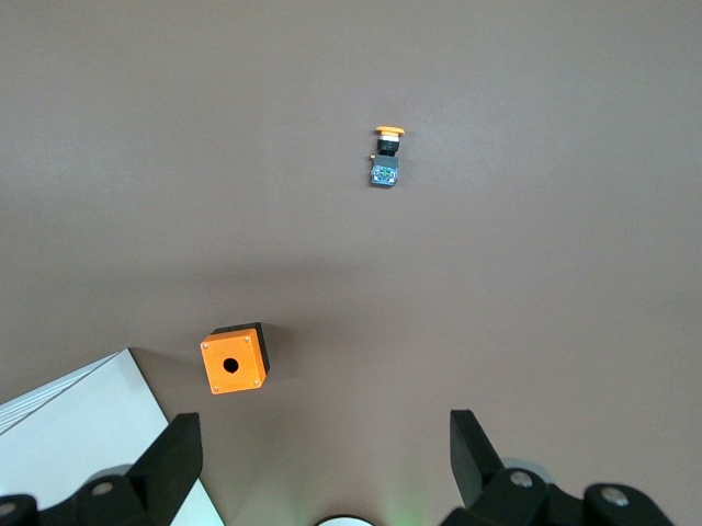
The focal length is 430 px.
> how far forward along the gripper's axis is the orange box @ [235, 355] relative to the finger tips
0.410 m
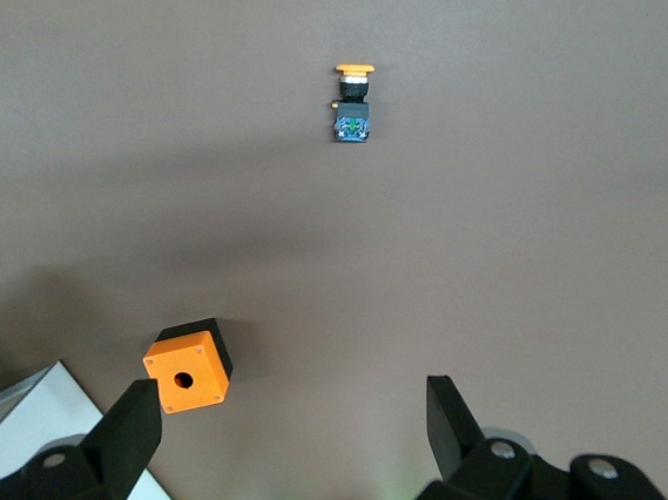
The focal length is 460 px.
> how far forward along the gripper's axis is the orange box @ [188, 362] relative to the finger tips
0.328 m
